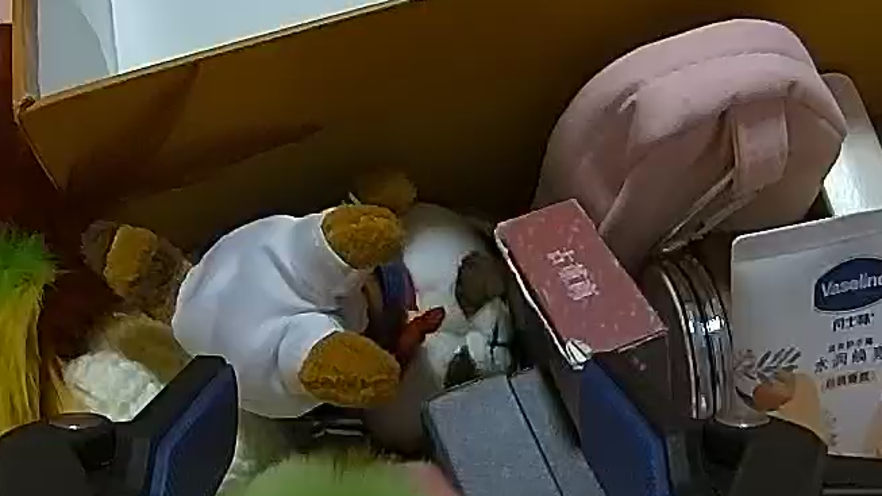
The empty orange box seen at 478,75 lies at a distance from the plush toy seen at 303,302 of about 8 cm.
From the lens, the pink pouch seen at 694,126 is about 25 cm away.
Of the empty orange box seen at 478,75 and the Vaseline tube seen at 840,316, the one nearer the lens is the Vaseline tube.
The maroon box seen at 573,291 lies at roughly 24 cm from the camera.
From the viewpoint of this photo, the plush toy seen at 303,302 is 23 cm away.
